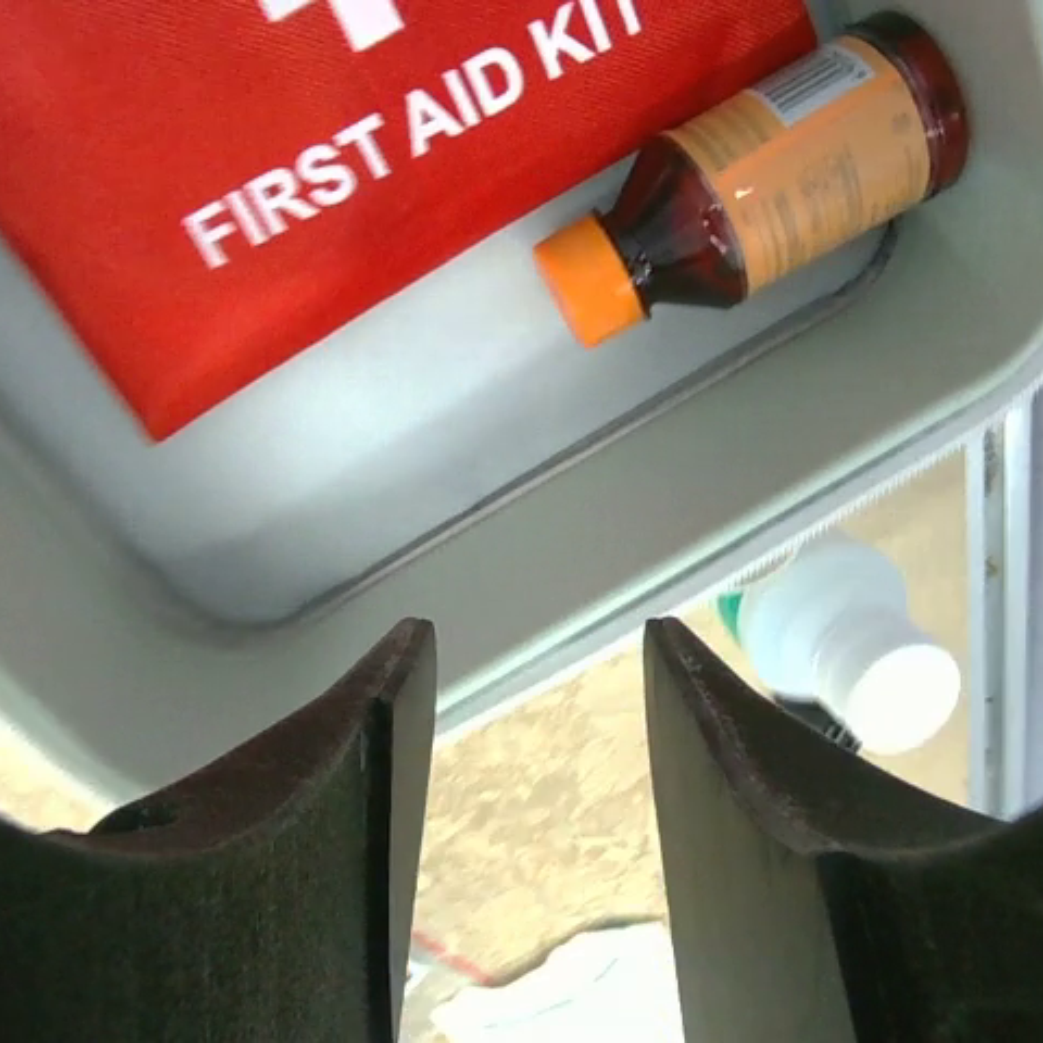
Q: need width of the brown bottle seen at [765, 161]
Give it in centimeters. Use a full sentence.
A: Side to side, the width of the brown bottle seen at [765, 161] is about 4.2 cm.
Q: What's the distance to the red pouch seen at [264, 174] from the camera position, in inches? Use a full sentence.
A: The z-distance from the camera to the red pouch seen at [264, 174] is 8.2 in.
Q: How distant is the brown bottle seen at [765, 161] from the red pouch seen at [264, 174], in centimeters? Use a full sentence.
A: The distance from the red pouch seen at [264, 174] to the brown bottle seen at [765, 161] is 11.2 cm.
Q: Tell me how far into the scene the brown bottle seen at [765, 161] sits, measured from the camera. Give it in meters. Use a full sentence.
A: From the viewpoint of this photo, the brown bottle seen at [765, 161] is 0.209 m away.
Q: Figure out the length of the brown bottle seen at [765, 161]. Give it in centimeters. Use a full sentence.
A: From one end to the other, the brown bottle seen at [765, 161] is roughly 10.3 cm.
